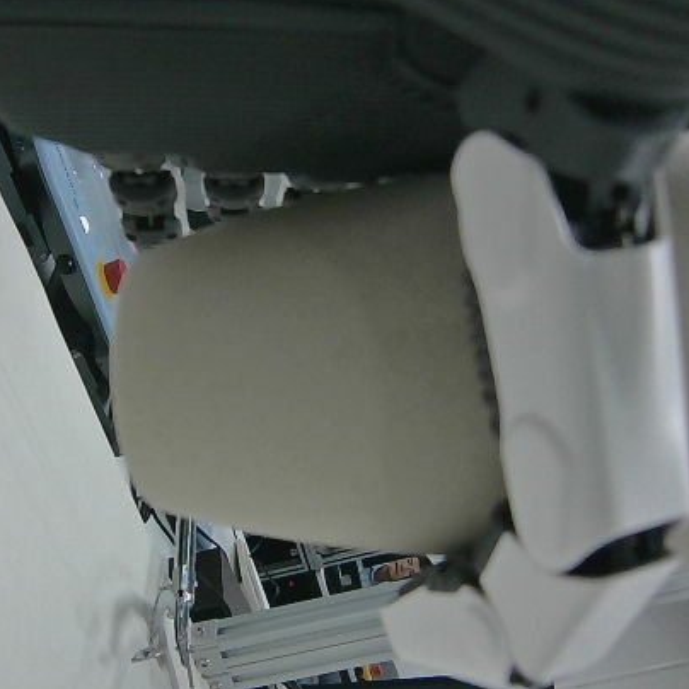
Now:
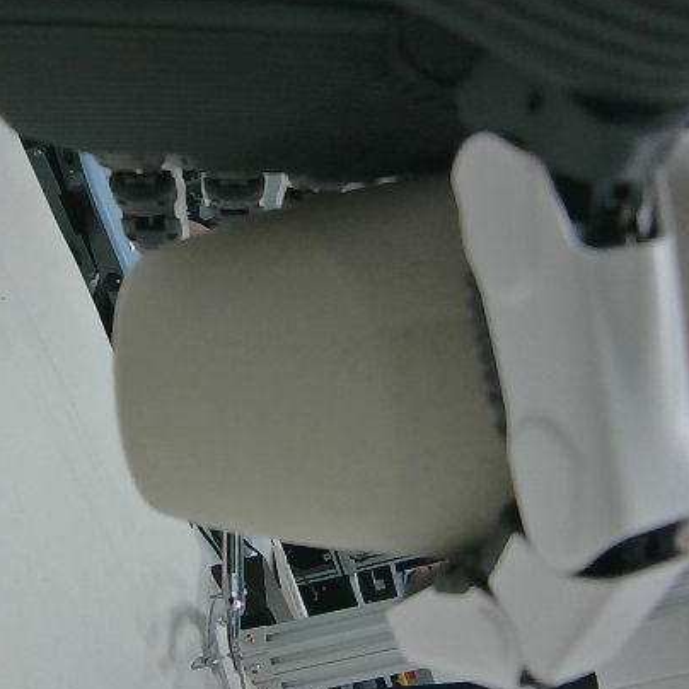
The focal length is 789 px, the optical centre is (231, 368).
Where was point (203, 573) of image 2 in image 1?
[154, 565]
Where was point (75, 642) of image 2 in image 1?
[5, 632]
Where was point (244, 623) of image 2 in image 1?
[195, 616]
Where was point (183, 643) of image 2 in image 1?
[127, 636]
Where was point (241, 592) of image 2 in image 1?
[191, 584]
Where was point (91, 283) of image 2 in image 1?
[42, 266]
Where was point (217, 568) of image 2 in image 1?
[171, 561]
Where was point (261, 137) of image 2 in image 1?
on the gripper
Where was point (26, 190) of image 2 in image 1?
out of view
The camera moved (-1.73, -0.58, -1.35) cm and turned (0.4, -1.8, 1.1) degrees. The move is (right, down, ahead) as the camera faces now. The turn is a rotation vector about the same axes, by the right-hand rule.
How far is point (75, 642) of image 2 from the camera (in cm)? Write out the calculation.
Match in image 1: (5, 632)
Lens distortion: small
Corrected for the turn = (5, 632) rotated by (-0.4, 1.8, -1.1) degrees = (36, 640)
Disparity in x = 36 - 75 = -39 px
Pixels from centre = 36 - 231 = -195 px
Depth = (focal length * move right - pixels from centre * move ahead) / disparity = (789 * (-1.73) - (-195) * (-1.35)) / (-39) = (-1364.97 - 263.25) / (-39) = -1628.22 / (-39) = 41.7 cm
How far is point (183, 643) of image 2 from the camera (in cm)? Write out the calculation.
Match in image 1: (127, 636)
Lens distortion: small
Corrected for the turn = (127, 636) rotated by (-0.4, 1.8, -1.1) degrees = (157, 643)
Disparity in x = 157 - 183 = -26 px
Pixels from centre = 157 - 231 = -74 px
Depth = (focal length * move right - pixels from centre * move ahead) / disparity = (789 * (-1.73) - (-74) * (-1.35)) / (-26) = (-1364.97 - 99.9) / (-26) = -1464.87 / (-26) = 56.3 cm
